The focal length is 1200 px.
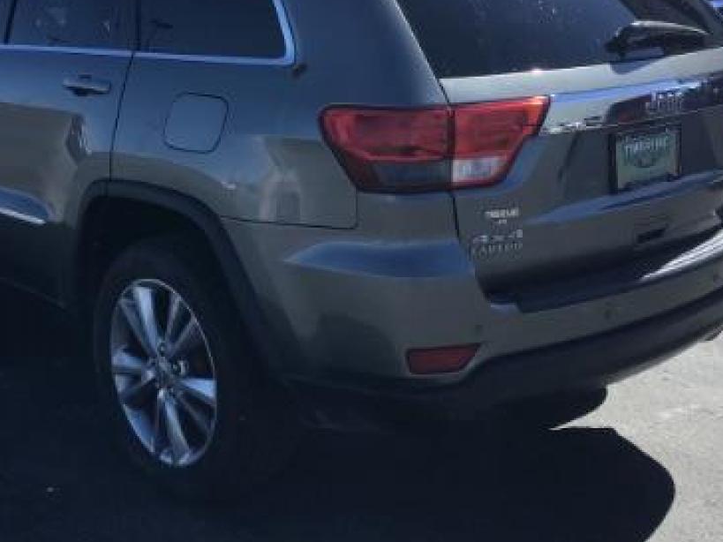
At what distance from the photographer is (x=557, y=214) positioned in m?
3.31

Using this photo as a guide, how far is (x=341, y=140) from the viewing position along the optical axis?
3.16 m

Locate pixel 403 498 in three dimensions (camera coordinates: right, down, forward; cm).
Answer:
(13, 73, 396)

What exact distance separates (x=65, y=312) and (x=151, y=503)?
2.92ft

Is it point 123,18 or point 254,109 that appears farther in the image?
point 123,18

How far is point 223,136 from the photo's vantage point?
3.43 meters

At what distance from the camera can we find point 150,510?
3837mm

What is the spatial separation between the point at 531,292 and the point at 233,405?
3.12 feet

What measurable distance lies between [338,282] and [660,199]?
1061mm

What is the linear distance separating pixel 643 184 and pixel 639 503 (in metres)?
1.05

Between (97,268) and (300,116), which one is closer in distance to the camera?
(300,116)

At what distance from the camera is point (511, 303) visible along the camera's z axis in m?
3.24

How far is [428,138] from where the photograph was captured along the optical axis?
3.10 metres

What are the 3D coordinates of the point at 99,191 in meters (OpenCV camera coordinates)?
(-0.86, -0.26, 3.86)

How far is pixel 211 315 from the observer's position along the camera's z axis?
11.7 feet

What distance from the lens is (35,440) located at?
431cm

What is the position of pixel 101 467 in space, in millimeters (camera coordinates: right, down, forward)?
(-896, 676, 4117)

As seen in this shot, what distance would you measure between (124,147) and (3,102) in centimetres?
85

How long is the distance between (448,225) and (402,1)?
65cm

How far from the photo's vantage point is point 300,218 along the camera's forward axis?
3248 mm

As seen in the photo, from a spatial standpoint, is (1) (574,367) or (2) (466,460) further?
(2) (466,460)
